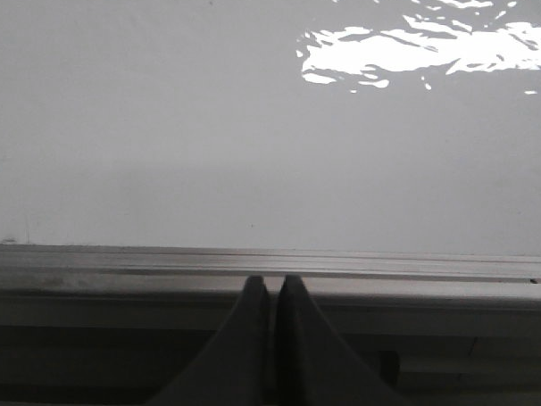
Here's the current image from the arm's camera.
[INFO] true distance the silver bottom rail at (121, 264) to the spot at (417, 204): 0.122 m.
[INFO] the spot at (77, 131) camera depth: 0.188 m.
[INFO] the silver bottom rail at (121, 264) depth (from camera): 0.176 m.
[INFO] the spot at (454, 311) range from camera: 0.170 m.
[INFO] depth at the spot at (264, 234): 0.183 m.
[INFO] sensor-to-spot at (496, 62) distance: 0.188 m.
